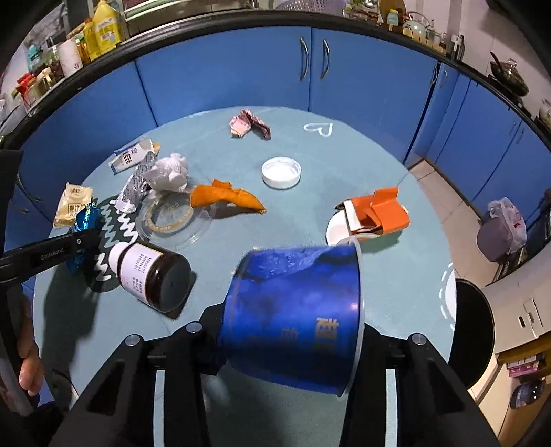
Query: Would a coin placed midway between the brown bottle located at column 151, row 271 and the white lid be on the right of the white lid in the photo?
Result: no
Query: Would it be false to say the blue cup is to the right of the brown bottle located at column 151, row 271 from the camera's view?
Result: no
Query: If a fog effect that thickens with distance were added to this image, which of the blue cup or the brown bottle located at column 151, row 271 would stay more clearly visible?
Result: the blue cup
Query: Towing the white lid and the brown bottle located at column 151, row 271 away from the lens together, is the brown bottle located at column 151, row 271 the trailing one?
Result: yes
